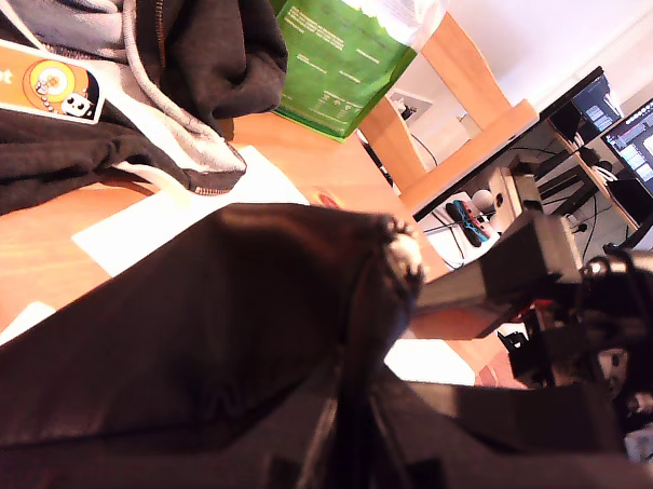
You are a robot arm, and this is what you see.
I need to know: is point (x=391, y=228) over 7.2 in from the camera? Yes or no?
no

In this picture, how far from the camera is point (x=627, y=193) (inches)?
104.7

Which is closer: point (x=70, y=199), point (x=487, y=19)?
point (x=70, y=199)

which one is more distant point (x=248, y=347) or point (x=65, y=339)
point (x=65, y=339)

